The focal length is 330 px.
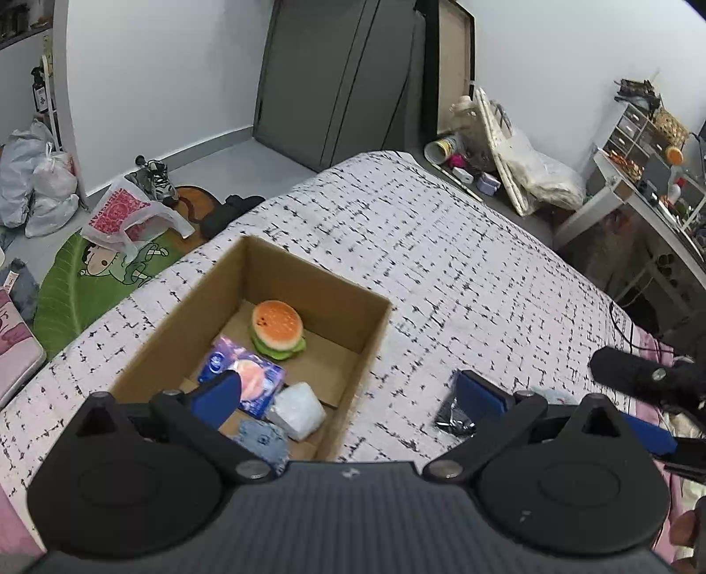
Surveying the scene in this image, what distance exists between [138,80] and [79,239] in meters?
0.608

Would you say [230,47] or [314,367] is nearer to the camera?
[314,367]

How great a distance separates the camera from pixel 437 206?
578mm

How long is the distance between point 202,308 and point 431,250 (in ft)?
1.151

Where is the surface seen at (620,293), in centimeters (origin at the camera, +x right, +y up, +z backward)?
(87.9, 0.4, -80.1)

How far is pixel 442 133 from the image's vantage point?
0.768 metres

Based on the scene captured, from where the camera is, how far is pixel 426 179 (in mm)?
629

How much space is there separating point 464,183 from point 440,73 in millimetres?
296

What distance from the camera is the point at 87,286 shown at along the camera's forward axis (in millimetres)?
774

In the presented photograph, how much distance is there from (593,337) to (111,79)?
4.904 feet

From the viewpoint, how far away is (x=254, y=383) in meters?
0.277

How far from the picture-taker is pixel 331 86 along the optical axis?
1.165 metres

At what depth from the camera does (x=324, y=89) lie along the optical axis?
1189mm

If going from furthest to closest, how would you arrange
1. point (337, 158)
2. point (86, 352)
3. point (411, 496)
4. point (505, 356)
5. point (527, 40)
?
point (337, 158)
point (527, 40)
point (505, 356)
point (86, 352)
point (411, 496)

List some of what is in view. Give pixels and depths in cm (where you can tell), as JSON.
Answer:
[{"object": "blue tissue pack", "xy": [247, 380]}, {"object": "burger plush", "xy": [277, 329], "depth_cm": 30.8}, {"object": "white cover", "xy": [441, 247], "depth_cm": 50.4}, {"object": "white wrapped soft pack", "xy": [298, 411], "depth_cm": 26.6}, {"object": "open cardboard box", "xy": [375, 336], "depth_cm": 27.8}, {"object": "cluttered desk", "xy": [640, 186]}]

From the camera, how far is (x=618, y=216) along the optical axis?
73.0 centimetres

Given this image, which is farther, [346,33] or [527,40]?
[346,33]

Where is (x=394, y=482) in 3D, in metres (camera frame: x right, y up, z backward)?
(0.009, -0.036, -0.056)
